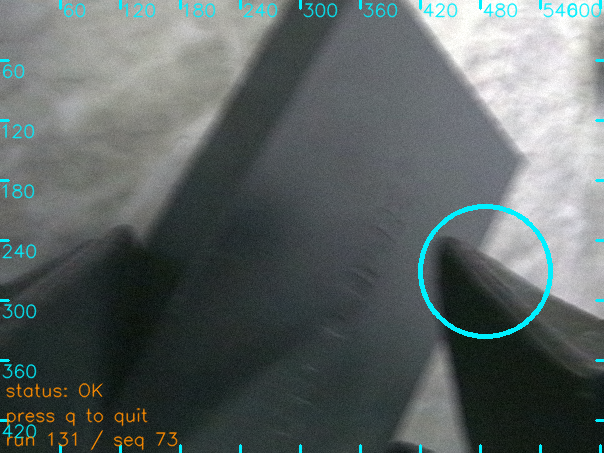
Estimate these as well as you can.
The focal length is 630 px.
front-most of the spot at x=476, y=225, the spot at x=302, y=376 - The spot at x=302, y=376.
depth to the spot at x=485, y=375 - 0.110 meters.
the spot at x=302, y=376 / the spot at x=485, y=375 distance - 0.066 meters.
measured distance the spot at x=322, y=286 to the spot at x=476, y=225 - 0.067 meters.
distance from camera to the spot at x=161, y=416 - 0.141 meters.
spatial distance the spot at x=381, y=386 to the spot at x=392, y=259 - 0.039 meters.
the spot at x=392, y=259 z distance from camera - 0.181 meters.
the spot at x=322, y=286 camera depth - 0.165 meters.
